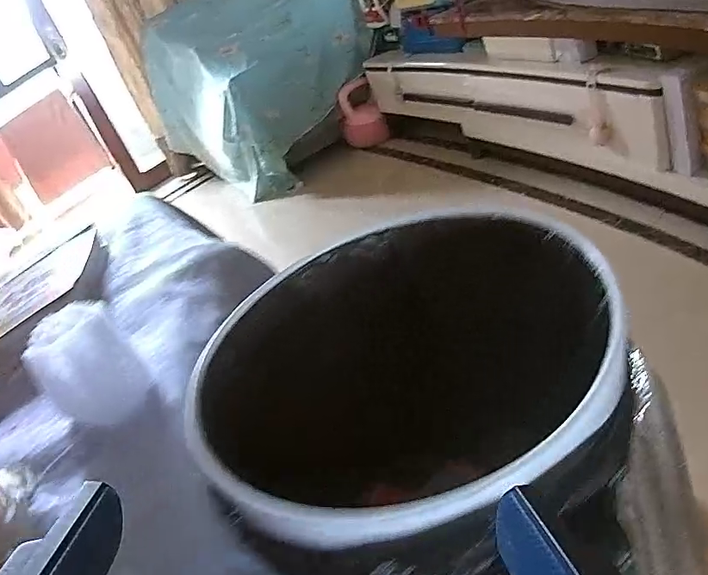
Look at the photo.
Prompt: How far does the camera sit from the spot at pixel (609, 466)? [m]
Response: I'd say 0.162 metres.

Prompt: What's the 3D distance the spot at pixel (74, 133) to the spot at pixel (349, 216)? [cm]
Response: I get 290.2 centimetres.

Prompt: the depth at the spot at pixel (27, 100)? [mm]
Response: The depth is 3257 millimetres.

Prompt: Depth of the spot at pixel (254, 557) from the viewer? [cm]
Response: I'd say 19.0 centimetres.

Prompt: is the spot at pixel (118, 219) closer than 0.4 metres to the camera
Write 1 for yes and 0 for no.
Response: 0

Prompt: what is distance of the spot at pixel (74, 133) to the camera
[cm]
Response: That's 343.1 centimetres.

